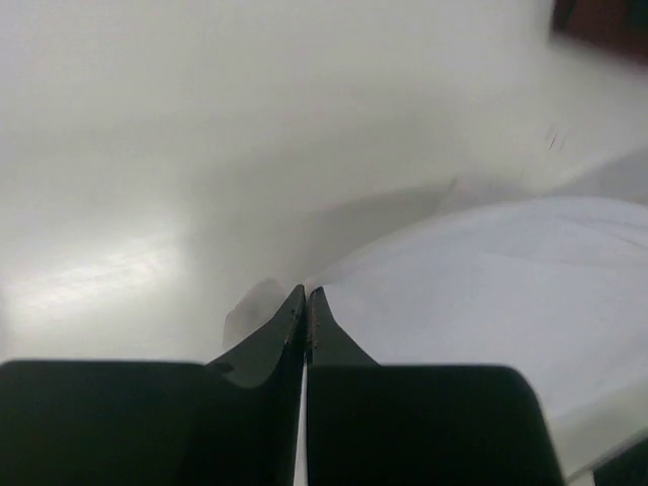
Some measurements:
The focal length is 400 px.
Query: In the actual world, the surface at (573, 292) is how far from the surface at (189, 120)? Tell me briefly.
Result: It comes to 436 mm.
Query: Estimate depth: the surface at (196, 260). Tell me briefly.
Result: Depth: 346 mm.
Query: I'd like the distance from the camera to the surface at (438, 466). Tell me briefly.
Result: About 29 mm from the camera.
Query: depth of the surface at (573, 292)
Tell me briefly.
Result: It's roughly 440 mm from the lens.
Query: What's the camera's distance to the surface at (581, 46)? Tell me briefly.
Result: That's 456 mm.
